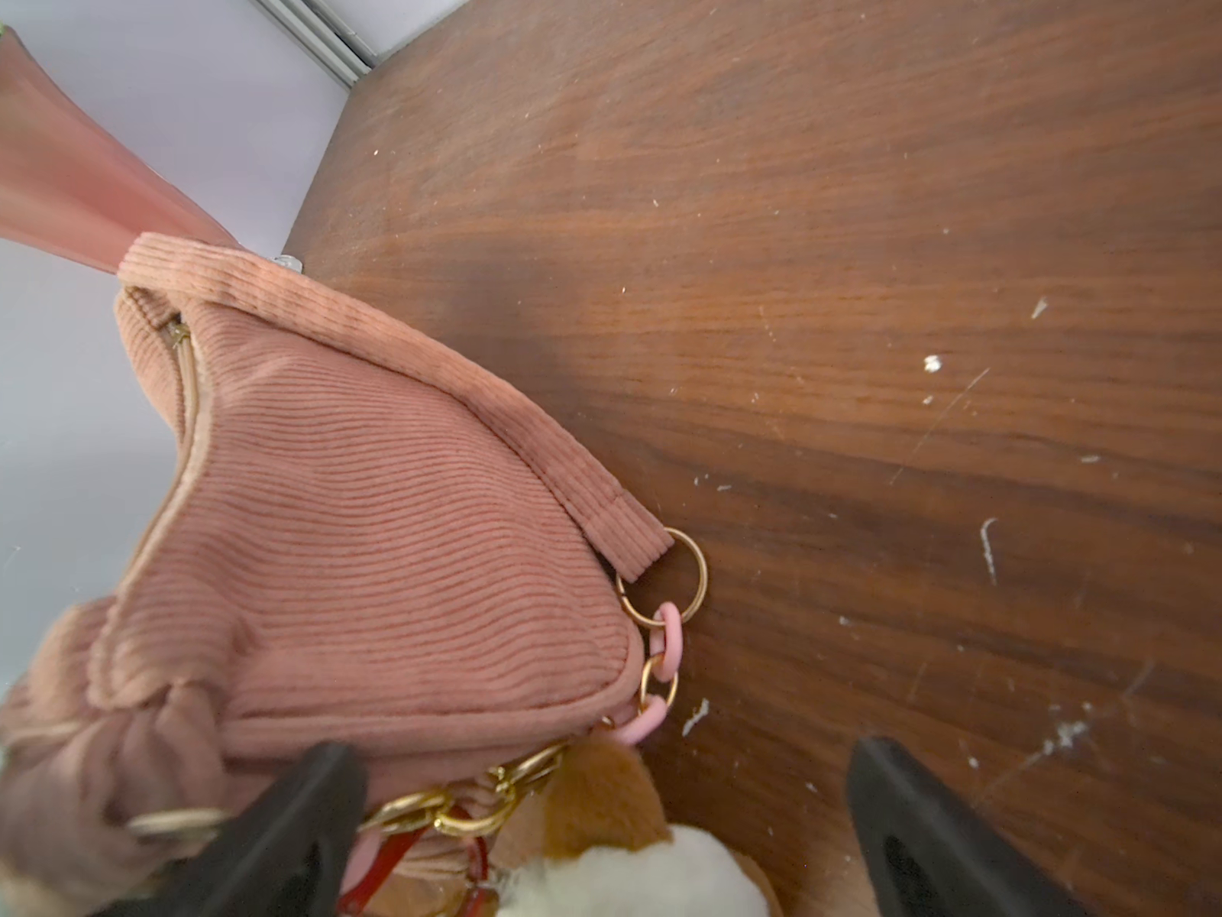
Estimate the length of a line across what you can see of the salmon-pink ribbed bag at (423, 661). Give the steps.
Real size ~ 12.1 cm
Edges: (123, 576), (606, 713)
Apparent size = sqrt((606 - 123)**2 + (713 - 576)**2) = 502 px
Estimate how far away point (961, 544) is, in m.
0.13
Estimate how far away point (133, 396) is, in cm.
55.7
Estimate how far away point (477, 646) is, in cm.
14.1
